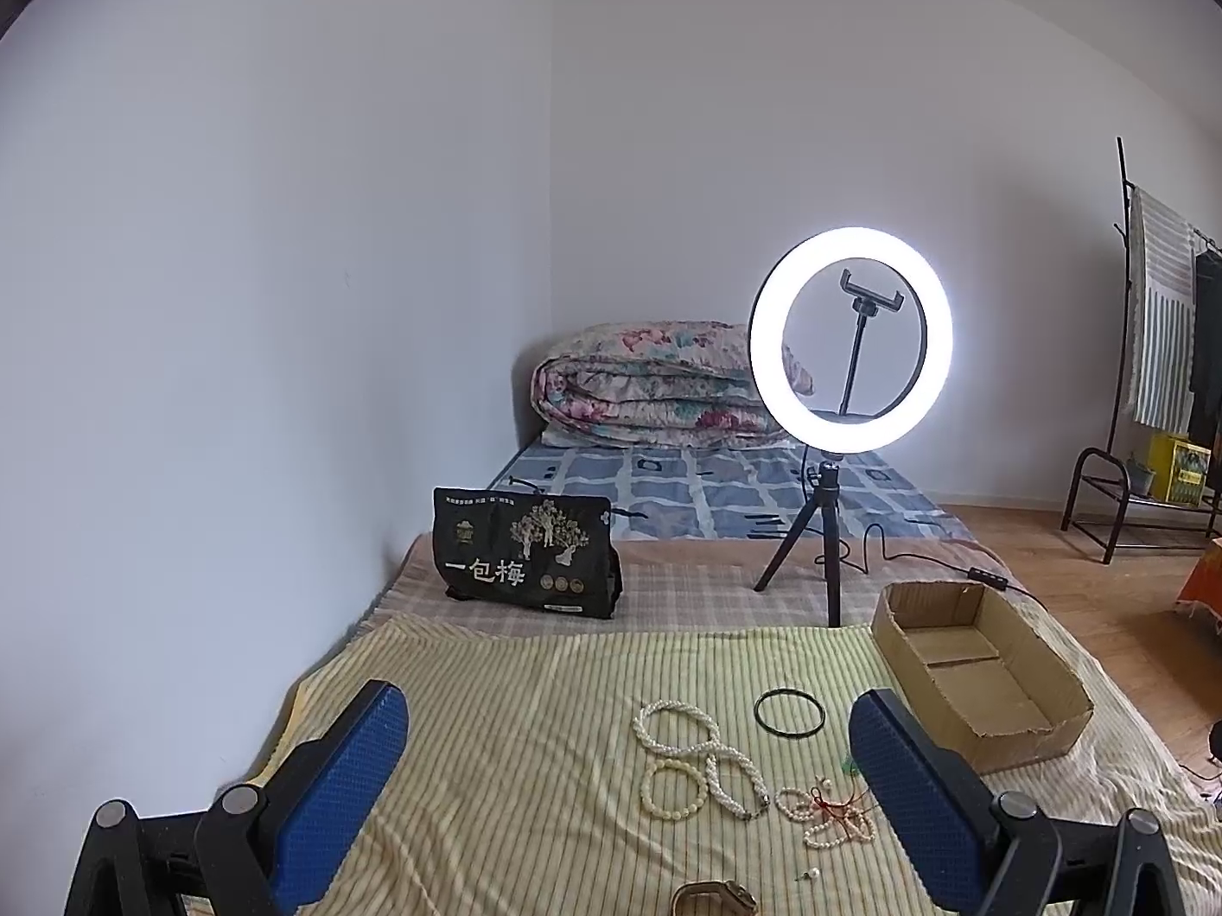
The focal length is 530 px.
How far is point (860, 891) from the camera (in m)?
0.295
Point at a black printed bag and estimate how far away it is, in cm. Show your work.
Position in the image: (526, 561)
Opposite edges: (519, 606), (535, 488)
Size in the image = √((535 - 519)² + (606 - 488)²) = 119 px
Real size ≈ 15.0 cm
Depth = focal length × real size / size in the image = 530 × 15.0 / 119 = 66.8 cm
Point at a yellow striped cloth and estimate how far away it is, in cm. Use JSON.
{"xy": [492, 769], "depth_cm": 41.9}
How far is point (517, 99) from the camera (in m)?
1.038
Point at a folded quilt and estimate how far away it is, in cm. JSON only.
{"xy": [646, 392], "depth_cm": 136.1}
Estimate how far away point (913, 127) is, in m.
1.293
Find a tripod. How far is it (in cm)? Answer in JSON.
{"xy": [830, 518], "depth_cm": 61.5}
